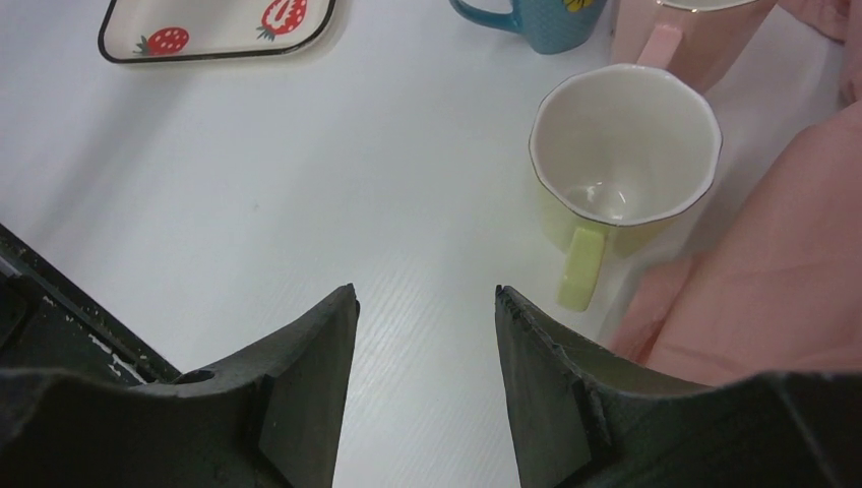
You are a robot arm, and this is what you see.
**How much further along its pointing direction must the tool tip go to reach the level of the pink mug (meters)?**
~0.141 m

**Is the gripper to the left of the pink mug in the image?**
yes

